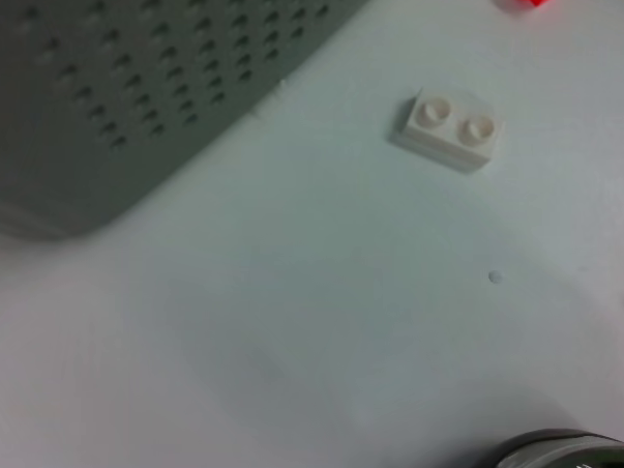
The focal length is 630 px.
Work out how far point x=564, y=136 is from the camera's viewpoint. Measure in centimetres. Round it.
23 centimetres
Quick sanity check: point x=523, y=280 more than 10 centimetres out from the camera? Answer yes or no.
yes
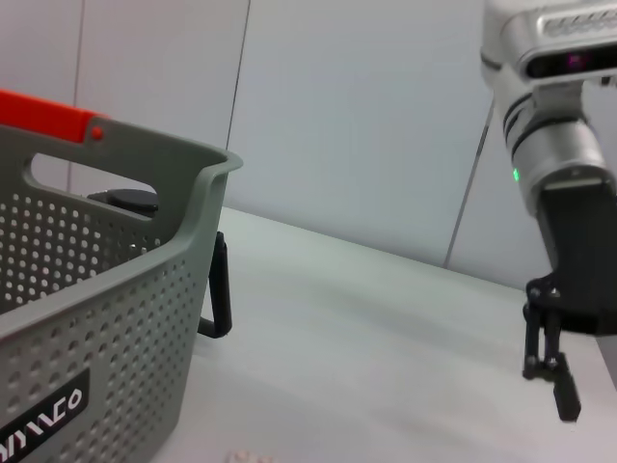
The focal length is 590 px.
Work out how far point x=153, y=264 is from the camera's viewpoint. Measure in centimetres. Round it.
27 centimetres
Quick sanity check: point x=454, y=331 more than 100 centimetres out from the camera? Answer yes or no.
no
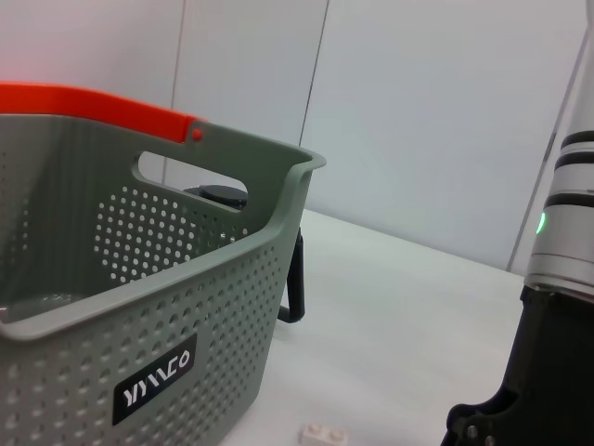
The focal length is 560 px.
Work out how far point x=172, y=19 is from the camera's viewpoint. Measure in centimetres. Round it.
59 centimetres
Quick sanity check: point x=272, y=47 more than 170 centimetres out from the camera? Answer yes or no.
no
